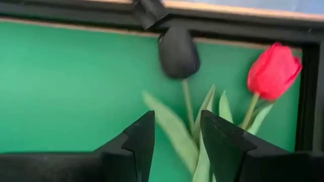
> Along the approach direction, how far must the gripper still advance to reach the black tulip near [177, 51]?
4.9 centimeters
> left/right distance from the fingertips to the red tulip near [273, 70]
8.5 centimeters right
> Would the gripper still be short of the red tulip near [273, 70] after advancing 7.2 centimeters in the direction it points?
No
